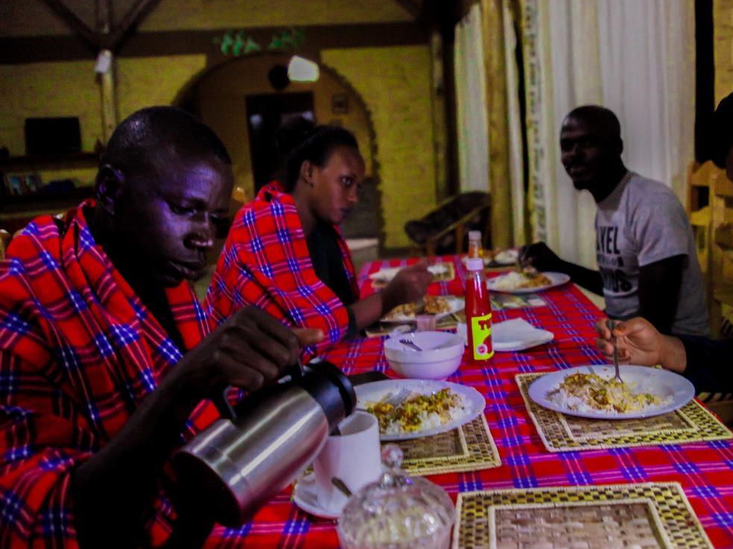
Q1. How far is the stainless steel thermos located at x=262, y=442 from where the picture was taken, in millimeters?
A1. 1074 mm.

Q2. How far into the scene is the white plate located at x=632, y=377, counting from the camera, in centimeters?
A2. 162.1 cm.

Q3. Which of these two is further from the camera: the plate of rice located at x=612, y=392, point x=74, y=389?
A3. The plate of rice located at x=612, y=392.

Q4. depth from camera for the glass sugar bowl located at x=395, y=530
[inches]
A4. 41.0 in.

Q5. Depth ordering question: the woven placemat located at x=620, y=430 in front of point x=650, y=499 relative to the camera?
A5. No.

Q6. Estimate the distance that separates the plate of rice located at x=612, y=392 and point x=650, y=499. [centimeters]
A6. 31.9 cm.

